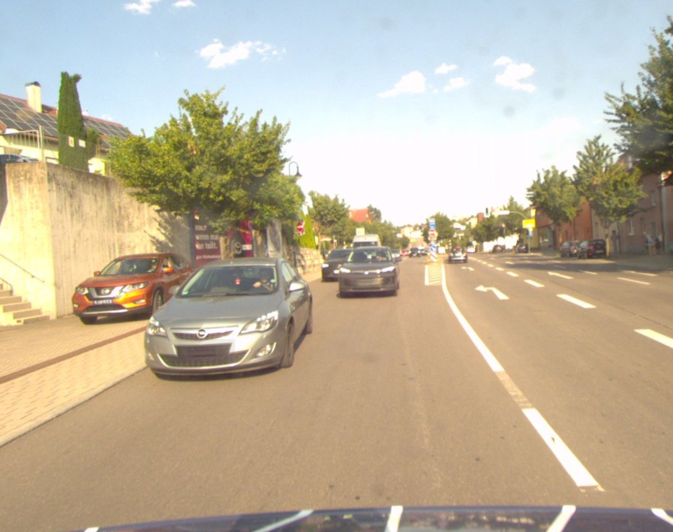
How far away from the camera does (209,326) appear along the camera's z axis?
6202mm

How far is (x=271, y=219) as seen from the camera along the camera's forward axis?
23894 millimetres

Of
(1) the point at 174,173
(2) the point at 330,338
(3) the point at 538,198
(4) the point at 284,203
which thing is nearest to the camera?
(2) the point at 330,338

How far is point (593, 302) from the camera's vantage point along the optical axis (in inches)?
487

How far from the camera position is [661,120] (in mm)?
17042

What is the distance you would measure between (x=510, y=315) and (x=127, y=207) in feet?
46.1

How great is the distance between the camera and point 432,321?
442 inches

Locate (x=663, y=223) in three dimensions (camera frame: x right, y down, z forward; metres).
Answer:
(22.09, -2.85, 31.47)

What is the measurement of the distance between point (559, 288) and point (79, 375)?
46.4 feet

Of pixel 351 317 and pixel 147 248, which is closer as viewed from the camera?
pixel 351 317

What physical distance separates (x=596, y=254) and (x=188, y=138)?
102 ft

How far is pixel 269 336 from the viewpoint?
20.8 feet

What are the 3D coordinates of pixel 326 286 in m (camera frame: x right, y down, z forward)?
(-0.24, 0.91, 22.88)

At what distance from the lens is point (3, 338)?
13.0 meters

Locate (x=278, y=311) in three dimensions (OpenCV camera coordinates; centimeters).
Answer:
(-71, 61, 705)

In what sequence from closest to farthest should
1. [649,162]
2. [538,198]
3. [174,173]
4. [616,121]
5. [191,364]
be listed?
[191,364], [174,173], [649,162], [616,121], [538,198]

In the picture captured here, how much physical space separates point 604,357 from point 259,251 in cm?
1976

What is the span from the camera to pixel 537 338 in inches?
331

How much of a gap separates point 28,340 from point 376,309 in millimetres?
7943

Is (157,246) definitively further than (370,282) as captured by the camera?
Yes

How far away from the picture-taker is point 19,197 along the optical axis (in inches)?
604

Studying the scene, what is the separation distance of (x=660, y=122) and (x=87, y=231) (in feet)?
65.4

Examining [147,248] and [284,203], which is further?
[284,203]
